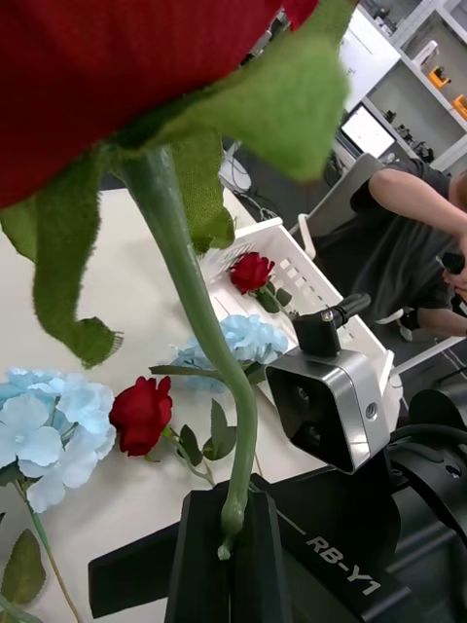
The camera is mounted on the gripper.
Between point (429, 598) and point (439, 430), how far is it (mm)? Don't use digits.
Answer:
Ninety-four millimetres
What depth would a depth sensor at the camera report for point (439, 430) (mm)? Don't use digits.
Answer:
Two hundred nine millimetres
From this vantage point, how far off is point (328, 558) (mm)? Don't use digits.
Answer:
One hundred thirty-four millimetres
